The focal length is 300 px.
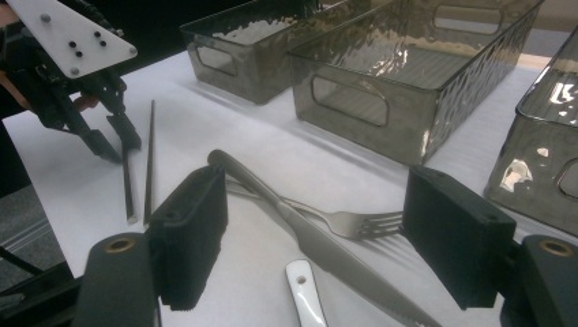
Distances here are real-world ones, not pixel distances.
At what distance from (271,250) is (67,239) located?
0.577 ft

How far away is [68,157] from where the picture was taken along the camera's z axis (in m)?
0.337

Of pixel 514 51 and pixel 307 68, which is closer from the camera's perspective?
pixel 307 68

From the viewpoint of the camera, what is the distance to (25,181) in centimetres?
118.4

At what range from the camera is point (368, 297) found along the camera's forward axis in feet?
0.597

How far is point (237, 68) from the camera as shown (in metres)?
0.357

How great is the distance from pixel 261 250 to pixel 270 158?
10.2cm

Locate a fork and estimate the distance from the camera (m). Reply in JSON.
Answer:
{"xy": [348, 221], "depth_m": 0.225}

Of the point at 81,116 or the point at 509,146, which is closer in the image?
the point at 509,146

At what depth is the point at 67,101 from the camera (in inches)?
10.57

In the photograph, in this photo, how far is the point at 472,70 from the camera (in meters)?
0.243

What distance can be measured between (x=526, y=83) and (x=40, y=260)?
1464 millimetres

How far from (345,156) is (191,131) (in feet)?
0.597

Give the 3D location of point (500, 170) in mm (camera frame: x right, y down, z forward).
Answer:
(149, 4, 205)

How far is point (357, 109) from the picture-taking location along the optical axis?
0.898 ft

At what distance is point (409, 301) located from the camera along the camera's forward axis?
0.176m

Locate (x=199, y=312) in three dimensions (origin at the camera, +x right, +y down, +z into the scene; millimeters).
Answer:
(-56, 95, 188)

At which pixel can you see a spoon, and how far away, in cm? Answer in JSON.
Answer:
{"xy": [304, 286], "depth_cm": 18.4}

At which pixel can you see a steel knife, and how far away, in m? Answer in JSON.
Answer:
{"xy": [300, 230], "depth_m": 0.224}

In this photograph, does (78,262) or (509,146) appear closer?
(509,146)
